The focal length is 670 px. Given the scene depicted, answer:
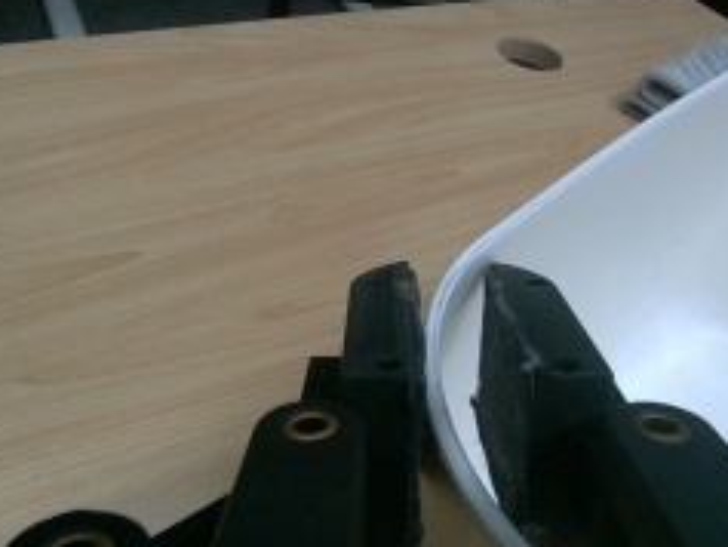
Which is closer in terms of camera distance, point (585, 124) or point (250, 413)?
point (250, 413)

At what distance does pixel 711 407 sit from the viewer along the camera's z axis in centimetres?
25.0

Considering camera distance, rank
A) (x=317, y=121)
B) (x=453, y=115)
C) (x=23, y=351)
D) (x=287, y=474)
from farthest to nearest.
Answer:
(x=453, y=115) → (x=317, y=121) → (x=23, y=351) → (x=287, y=474)

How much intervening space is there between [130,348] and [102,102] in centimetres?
17.5

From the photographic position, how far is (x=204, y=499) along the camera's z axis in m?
0.220

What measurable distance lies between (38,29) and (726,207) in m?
1.694

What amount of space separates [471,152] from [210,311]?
0.626 feet

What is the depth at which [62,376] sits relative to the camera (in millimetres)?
247

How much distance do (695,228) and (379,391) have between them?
0.671ft

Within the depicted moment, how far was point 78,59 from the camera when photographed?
0.401 meters

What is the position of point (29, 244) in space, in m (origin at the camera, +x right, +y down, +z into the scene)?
(-0.144, -0.012, 0.291)

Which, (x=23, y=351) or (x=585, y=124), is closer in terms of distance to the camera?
(x=23, y=351)

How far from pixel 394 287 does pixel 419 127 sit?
31.3 centimetres

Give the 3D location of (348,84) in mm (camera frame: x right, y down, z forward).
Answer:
(-9, -119, 426)

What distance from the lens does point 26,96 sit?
368mm

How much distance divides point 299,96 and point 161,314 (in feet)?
0.610

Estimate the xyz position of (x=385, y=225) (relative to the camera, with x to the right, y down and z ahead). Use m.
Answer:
(0.011, -0.023, 0.332)

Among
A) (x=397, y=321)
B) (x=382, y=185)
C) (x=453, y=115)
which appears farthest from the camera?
(x=453, y=115)

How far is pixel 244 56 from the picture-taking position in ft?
1.418

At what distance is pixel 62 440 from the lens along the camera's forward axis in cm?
22.9

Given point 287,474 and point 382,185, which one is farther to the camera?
point 382,185

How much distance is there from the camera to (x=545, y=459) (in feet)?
0.253

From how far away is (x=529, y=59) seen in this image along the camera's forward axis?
48.9 cm
